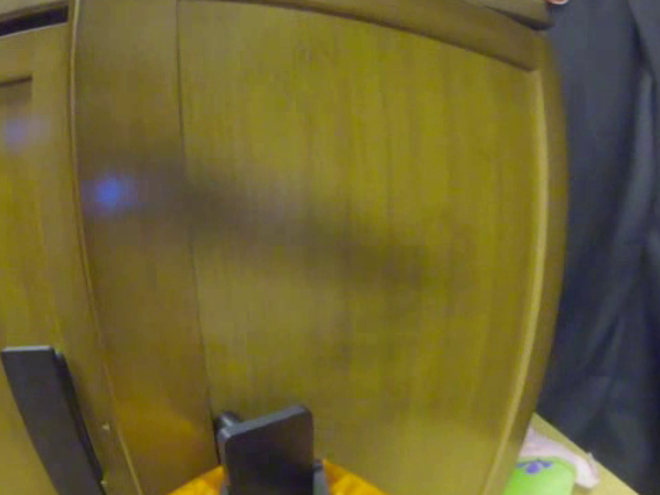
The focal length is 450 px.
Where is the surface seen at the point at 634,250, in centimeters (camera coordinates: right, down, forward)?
(69.8, -1.5, 81.9)

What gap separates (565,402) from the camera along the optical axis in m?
0.871

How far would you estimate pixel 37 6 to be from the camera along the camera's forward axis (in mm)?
154

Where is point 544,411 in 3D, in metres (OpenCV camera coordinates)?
(0.512, 0.406, 0.858)

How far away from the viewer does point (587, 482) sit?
44.2 cm

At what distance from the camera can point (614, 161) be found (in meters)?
0.763

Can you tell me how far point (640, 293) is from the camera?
0.833 meters

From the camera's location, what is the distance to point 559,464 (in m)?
0.437

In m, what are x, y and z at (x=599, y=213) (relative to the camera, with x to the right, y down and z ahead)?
(0.556, -0.093, 0.775)

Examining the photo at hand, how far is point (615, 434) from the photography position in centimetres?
87.1

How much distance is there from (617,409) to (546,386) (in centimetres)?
30.1

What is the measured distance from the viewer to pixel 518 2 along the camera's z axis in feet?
0.715

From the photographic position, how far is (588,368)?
34.02 inches
